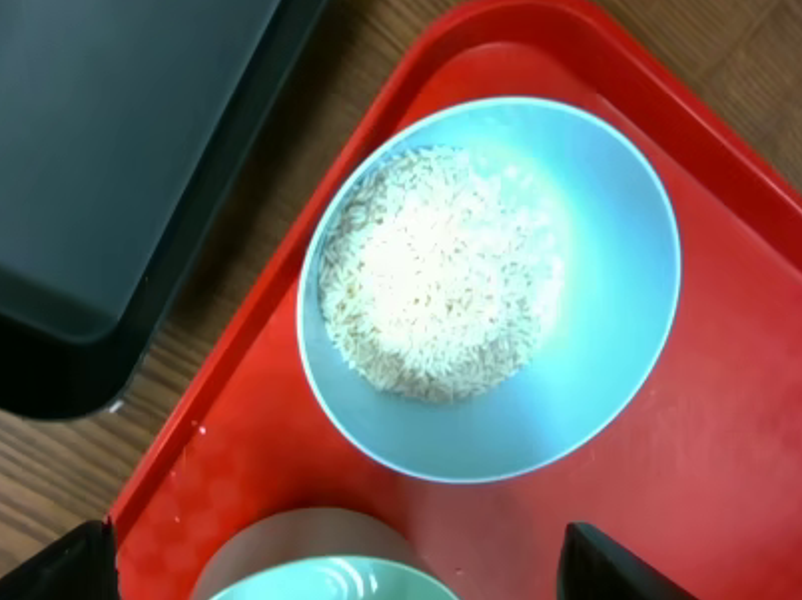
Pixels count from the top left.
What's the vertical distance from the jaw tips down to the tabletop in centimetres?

14.6

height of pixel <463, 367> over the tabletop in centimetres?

1.7

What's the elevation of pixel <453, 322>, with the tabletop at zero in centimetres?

1.9

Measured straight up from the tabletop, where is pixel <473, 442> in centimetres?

3.4

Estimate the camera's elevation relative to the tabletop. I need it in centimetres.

22.4

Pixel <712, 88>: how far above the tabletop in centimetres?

0.0

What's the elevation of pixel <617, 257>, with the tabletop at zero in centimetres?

2.9

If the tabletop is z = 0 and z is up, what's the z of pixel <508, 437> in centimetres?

3.5

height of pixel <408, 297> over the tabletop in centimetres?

1.9

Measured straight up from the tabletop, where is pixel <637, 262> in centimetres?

3.8

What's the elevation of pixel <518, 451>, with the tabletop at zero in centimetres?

4.2

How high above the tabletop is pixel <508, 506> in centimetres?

0.0

